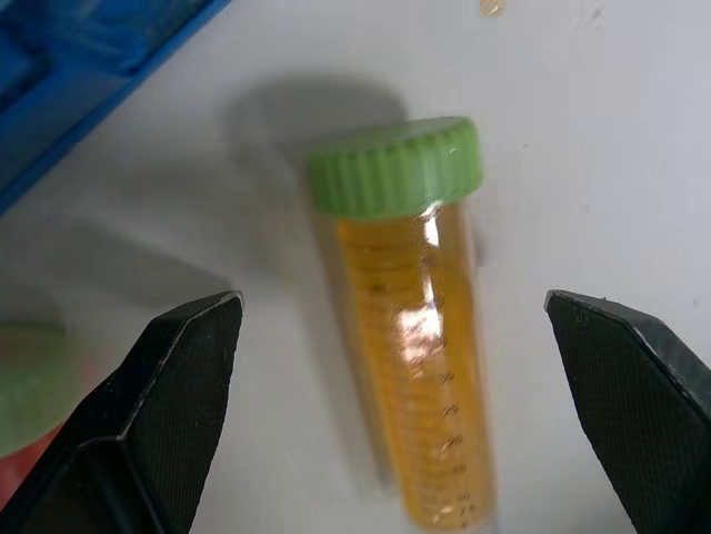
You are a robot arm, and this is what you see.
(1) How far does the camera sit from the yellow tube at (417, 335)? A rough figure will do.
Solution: approximately 10 cm
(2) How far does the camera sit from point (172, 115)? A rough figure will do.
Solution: approximately 9 cm
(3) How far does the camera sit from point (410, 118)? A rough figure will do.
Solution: approximately 10 cm
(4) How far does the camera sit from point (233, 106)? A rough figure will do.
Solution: approximately 9 cm
